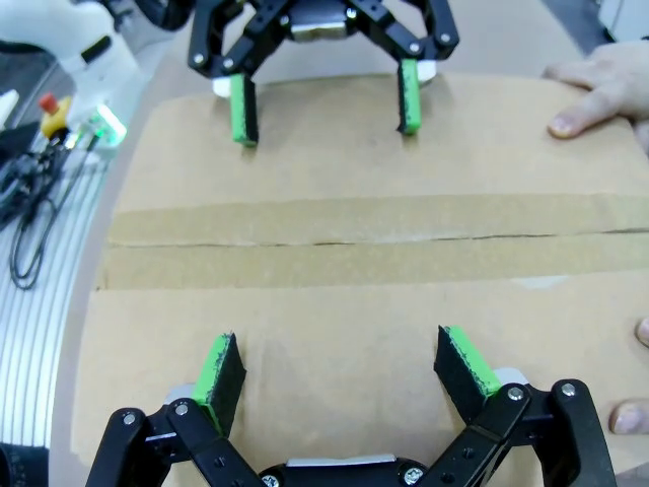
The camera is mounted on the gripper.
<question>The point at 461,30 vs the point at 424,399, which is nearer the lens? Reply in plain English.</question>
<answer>In the depth comparison of the point at 461,30 and the point at 424,399, the closer one is the point at 424,399.</answer>
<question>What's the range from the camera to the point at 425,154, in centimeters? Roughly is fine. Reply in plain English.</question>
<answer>The camera's distance to the point at 425,154 comes out to 20 centimetres.</answer>
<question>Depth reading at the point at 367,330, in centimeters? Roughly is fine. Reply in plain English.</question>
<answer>The point at 367,330 sits 16 centimetres from the camera.</answer>
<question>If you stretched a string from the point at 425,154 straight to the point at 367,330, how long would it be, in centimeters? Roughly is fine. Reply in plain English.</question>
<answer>The distance separating the point at 425,154 and the point at 367,330 is roughly 10 centimetres.</answer>
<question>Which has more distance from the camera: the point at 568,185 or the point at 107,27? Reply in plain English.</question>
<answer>Comparing the point at 107,27 with the point at 568,185, the object at greater depth is the point at 107,27.</answer>
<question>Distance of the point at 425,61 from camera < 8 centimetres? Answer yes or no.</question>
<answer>no</answer>
